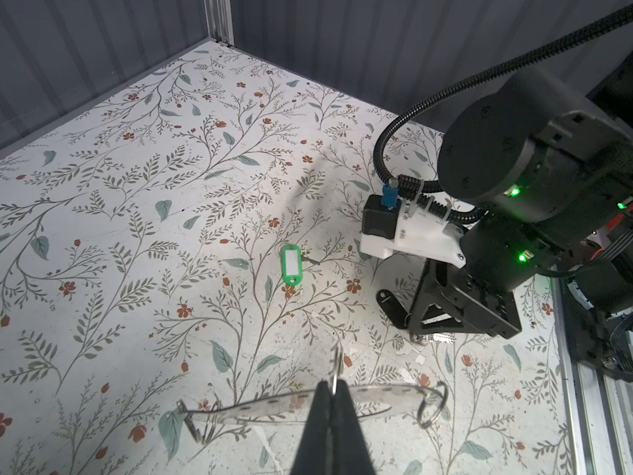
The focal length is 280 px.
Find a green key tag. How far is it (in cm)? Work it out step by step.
Pixel: (289, 265)
Opposite edges: (290, 244), (293, 287)
Size in pixels = √((293 − 290)² + (287 − 244)²) = 43 px
Real size ≈ 4.9 cm
Depth = focal length × real size ÷ size in pixels = 280 × 4.9 ÷ 43 = 31.9 cm
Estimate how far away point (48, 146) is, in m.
0.366
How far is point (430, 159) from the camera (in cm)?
49.0
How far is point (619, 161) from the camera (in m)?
0.144
